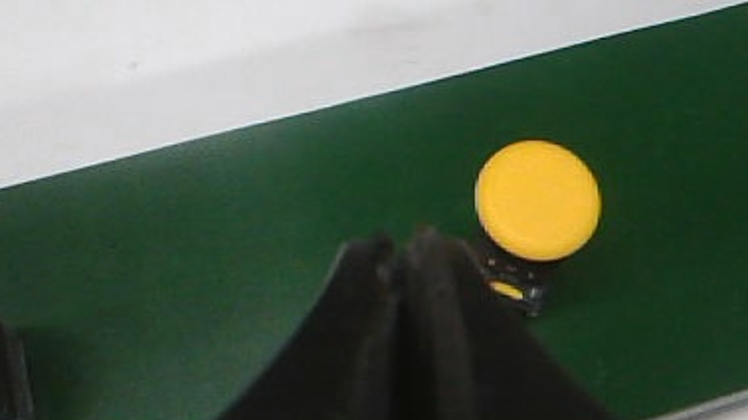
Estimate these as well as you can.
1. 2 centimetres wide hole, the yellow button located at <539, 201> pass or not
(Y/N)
N
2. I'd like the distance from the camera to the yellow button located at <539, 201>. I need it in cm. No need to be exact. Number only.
30
